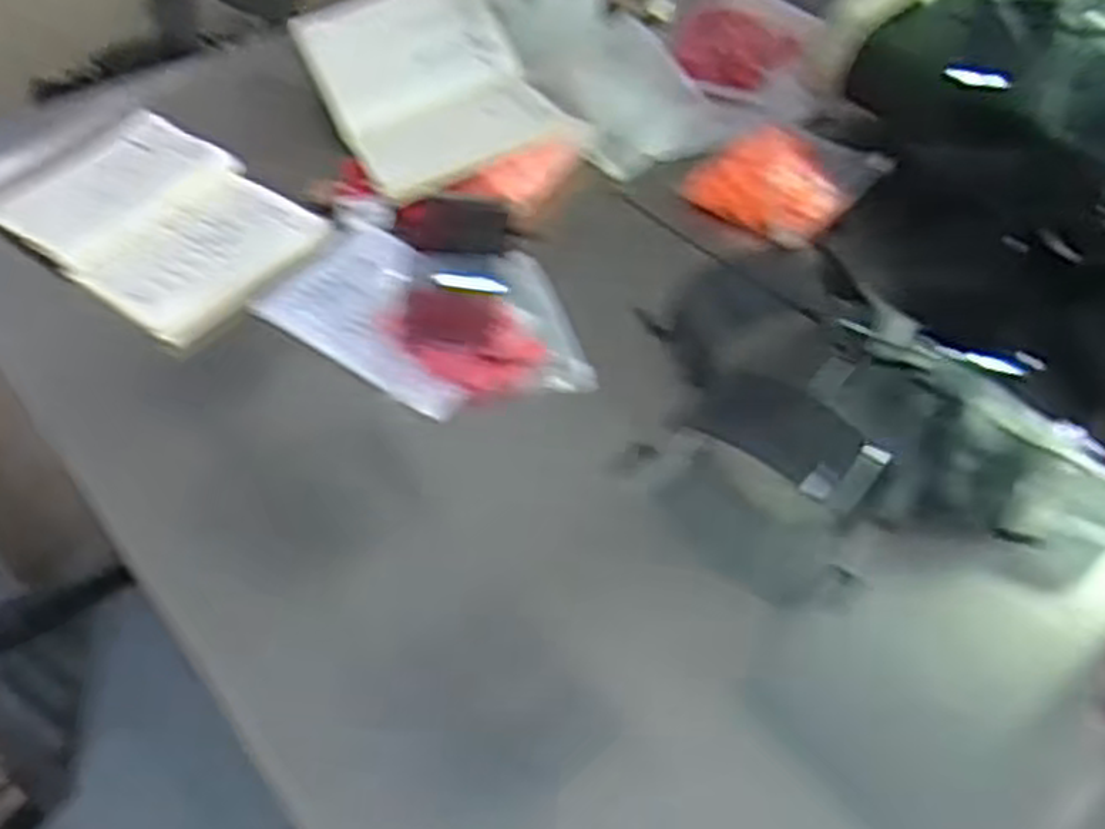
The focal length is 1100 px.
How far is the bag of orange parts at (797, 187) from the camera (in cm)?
96.9
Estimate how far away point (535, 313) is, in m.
0.824
